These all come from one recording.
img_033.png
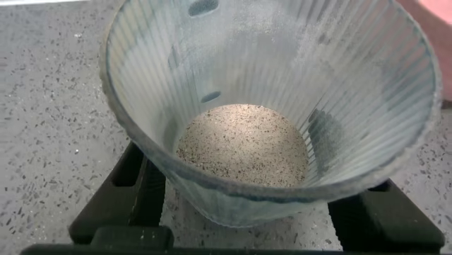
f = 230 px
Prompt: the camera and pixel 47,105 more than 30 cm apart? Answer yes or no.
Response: no

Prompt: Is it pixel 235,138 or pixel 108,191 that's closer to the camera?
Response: pixel 108,191

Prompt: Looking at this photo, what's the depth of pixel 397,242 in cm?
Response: 6.2

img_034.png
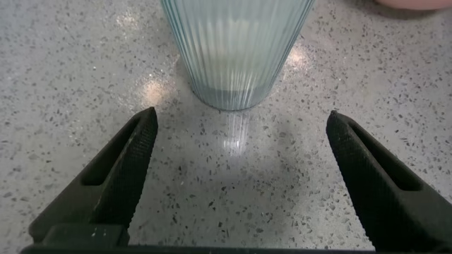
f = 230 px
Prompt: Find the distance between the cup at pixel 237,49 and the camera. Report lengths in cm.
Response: 11.0

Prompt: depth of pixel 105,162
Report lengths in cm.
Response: 8.3

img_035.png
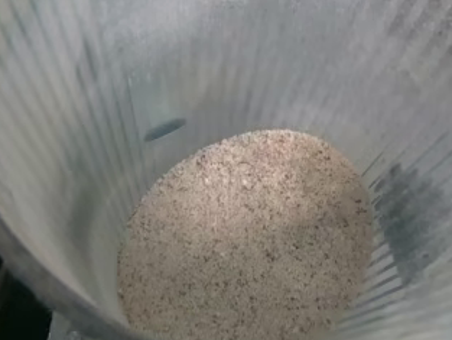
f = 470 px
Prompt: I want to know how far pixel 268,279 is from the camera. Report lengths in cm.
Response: 15.1

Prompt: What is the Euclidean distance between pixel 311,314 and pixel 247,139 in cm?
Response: 6.4

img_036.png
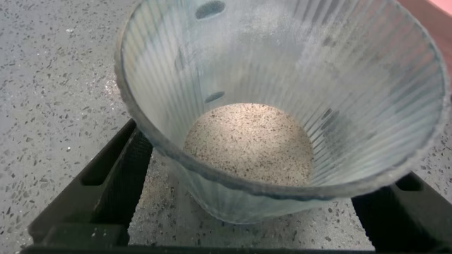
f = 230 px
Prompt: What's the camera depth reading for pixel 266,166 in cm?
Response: 15.4

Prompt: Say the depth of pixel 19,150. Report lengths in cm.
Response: 15.6

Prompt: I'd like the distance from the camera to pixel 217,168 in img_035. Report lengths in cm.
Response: 16.5

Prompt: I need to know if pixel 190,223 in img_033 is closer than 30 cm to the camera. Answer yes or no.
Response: yes

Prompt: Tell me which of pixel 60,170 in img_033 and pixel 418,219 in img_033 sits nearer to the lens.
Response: pixel 418,219 in img_033

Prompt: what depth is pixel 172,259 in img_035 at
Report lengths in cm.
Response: 15.1

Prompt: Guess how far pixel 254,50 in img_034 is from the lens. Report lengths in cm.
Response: 11.1

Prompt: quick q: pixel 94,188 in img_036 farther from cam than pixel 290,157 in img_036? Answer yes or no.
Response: no

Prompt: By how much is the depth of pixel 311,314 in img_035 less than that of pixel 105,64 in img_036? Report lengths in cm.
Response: 5.1

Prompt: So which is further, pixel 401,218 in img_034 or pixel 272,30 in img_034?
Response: pixel 272,30 in img_034

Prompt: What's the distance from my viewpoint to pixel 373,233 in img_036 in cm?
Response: 8.1

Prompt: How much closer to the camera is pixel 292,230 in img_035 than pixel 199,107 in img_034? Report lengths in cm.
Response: 2.4

